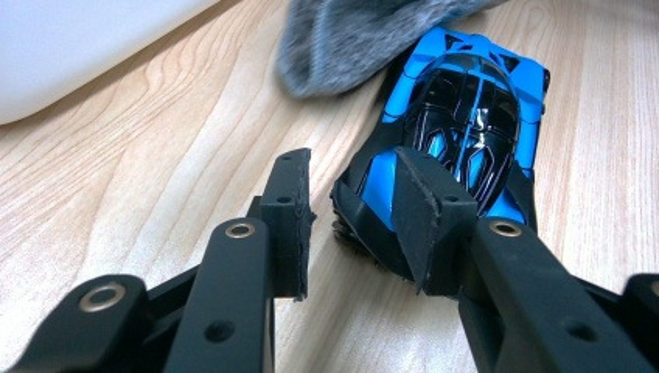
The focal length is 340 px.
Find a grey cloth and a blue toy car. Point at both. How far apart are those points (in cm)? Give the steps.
Grey cloth: pixel (347, 34), depth ≈ 14.9 cm
Blue toy car: pixel (463, 112), depth ≈ 12.7 cm
Gap across the image ≈ 5.8 cm
Depth gap = 14.9 − 12.7 = 2.2 cm
Distance = √(gap across the image² + depth gap²) = √(5.8² + 2.2²) = 6.2 cm
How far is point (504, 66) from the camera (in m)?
0.15
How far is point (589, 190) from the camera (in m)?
0.16
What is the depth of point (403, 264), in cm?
10.0
